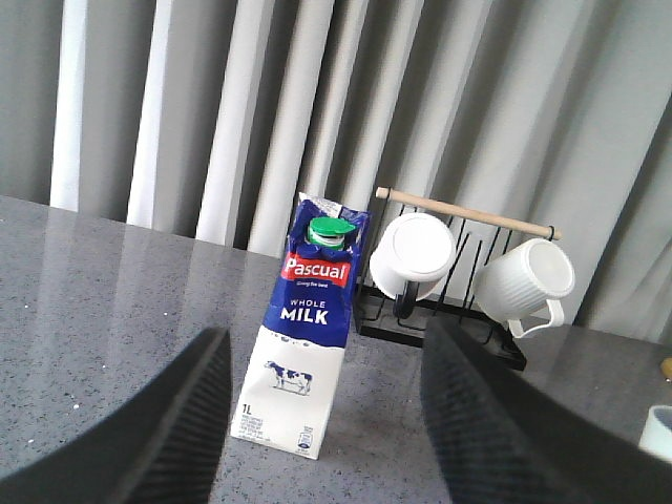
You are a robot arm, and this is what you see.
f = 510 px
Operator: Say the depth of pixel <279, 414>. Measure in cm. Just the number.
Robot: 41.7
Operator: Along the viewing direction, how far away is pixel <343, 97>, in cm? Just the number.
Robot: 75.8
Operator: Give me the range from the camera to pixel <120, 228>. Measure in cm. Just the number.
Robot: 77.2
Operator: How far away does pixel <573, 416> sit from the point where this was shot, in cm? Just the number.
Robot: 7.7
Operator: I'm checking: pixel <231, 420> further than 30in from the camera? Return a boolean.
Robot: false
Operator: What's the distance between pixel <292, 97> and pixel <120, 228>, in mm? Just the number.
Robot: 322
